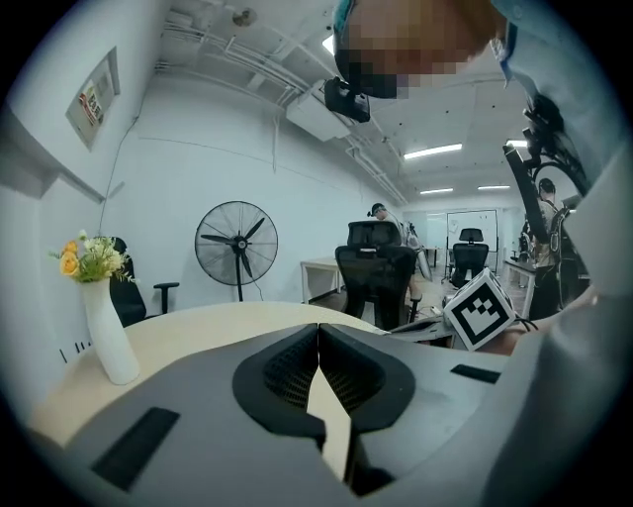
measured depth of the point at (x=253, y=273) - 145.3 cm.
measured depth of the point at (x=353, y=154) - 278.8 cm.
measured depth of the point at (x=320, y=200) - 268.3 cm.
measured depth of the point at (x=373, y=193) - 465.8 cm.
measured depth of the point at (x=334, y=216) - 300.2 cm.
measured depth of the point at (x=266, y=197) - 188.5 cm.
